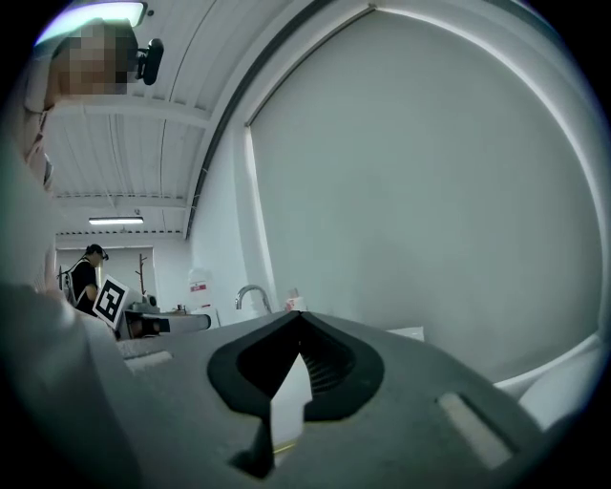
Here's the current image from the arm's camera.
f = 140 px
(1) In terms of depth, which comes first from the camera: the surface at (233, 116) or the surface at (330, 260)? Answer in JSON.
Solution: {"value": "surface at (330, 260)"}
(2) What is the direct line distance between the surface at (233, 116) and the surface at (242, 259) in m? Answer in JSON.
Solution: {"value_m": 1.443}
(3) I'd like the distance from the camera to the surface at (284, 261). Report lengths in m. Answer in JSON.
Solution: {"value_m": 0.803}
